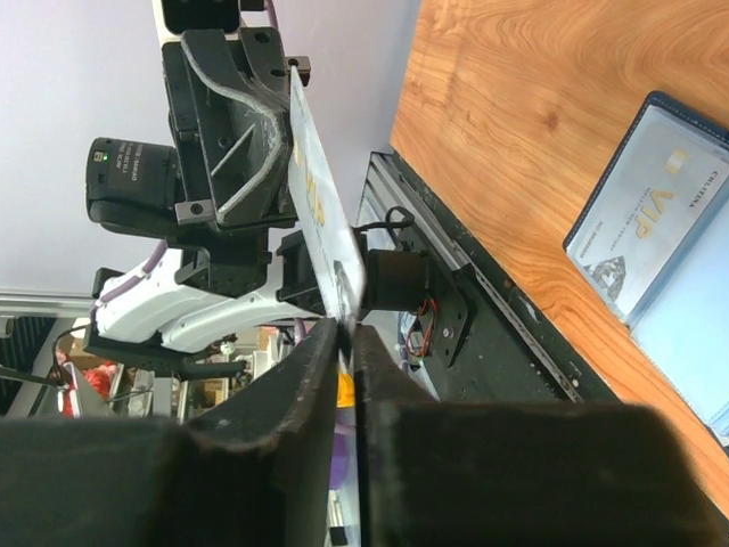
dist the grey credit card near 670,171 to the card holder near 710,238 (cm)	4
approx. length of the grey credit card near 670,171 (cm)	9
